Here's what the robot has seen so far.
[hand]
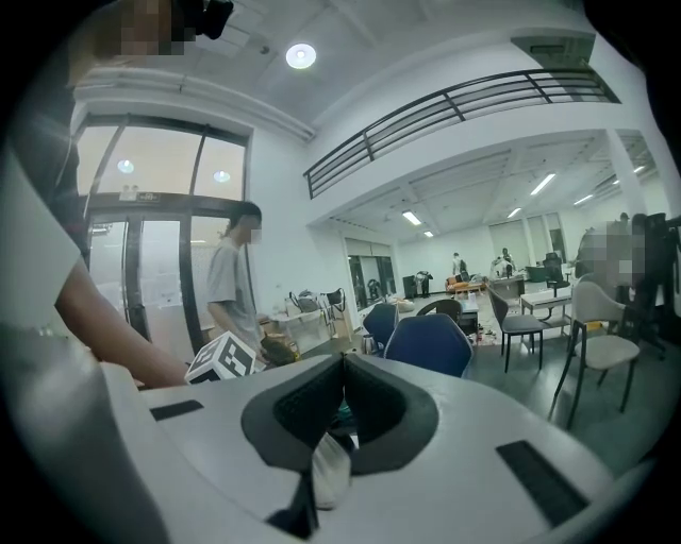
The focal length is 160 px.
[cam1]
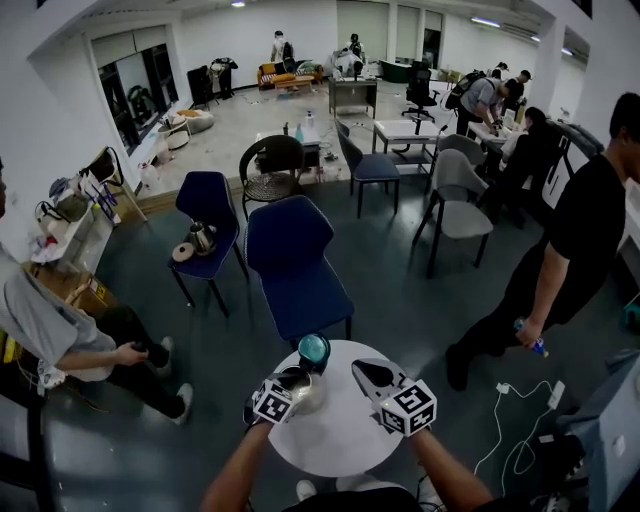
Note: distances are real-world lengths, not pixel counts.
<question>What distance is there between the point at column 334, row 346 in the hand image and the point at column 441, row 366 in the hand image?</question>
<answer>276 cm</answer>
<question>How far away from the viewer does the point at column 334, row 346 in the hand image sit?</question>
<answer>318 cm</answer>
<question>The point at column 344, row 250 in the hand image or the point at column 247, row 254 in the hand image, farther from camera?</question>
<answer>the point at column 344, row 250 in the hand image</answer>
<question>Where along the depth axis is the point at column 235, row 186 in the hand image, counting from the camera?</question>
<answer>274 cm</answer>
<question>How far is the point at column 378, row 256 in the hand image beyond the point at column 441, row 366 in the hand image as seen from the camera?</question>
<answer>569 cm</answer>
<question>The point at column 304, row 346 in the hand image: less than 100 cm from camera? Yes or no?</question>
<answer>no</answer>
